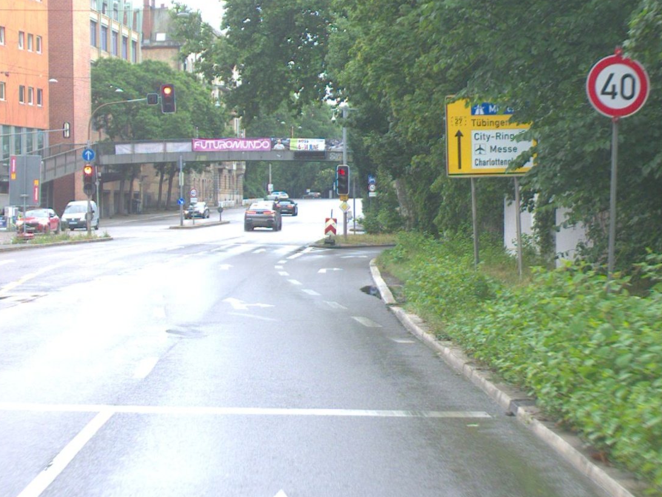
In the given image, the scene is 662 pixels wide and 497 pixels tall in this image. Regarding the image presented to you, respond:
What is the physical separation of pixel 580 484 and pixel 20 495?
3438 mm

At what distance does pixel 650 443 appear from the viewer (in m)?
11.4

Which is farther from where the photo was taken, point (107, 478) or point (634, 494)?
point (107, 478)

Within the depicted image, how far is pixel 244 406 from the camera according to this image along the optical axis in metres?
17.5

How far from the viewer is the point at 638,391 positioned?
38.9ft

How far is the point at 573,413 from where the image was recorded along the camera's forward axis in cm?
1450

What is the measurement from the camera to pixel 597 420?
12.5 m

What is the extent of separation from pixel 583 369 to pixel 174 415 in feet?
13.9

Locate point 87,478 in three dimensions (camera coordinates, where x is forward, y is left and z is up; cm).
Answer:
(1228, 144, -135)

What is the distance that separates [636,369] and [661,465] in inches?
57.8

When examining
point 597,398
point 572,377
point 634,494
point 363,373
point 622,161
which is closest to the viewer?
point 634,494

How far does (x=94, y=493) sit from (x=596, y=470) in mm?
3150

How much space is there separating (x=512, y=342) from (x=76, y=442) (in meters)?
5.36

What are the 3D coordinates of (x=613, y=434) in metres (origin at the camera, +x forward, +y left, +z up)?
(12.35, -1.68, -1.10)

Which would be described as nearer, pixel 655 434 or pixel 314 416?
pixel 655 434

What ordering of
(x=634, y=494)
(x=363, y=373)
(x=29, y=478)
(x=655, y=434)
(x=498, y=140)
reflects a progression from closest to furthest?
1. (x=655, y=434)
2. (x=634, y=494)
3. (x=29, y=478)
4. (x=363, y=373)
5. (x=498, y=140)

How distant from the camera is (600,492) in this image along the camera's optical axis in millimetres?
12010

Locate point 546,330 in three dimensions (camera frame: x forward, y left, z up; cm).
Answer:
(1838, -191, -72)

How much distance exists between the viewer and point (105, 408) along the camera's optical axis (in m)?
17.0

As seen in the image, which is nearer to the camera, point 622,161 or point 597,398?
point 597,398

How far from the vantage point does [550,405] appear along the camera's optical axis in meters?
16.7

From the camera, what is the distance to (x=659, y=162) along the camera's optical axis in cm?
2490

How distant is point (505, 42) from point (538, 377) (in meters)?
12.6
